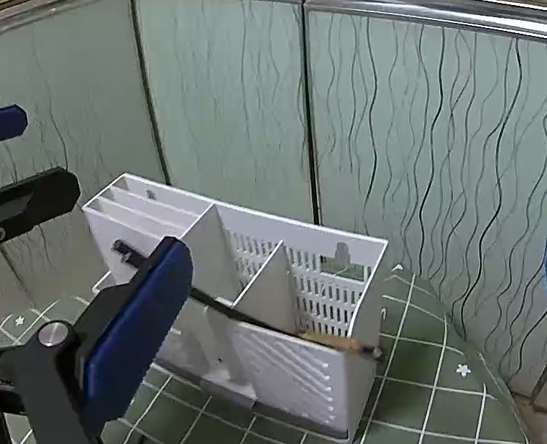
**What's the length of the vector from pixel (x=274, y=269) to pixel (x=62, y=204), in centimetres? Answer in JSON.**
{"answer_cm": 19.7}

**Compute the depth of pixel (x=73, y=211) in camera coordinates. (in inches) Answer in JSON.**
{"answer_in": 35.7}

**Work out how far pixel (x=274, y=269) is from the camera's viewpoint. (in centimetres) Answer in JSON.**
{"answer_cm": 33.7}

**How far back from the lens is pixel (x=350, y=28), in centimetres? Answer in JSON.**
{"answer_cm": 51.3}

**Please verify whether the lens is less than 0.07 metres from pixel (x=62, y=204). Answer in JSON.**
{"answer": false}

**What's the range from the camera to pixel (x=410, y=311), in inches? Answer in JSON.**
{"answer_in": 18.3}

